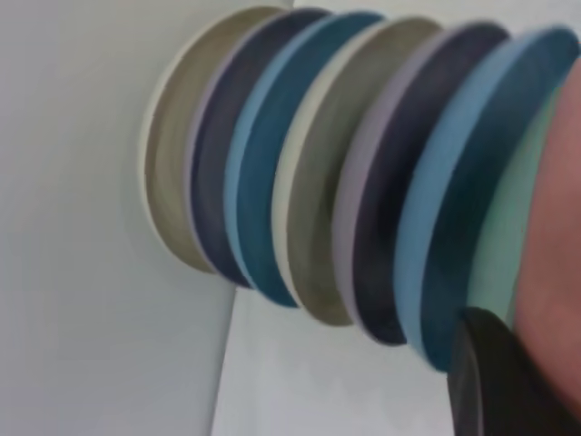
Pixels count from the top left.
What distance is point column 327, row 31 from the camera at? No need to be exact. Answer: 31 centimetres
Which lies at a shorter distance from the camera: point column 290, row 359 or point column 332, row 45? Answer: point column 332, row 45
Measure how far point column 59, row 135 and point column 301, row 366 are from each other. No need to be exact. Answer: 30 centimetres
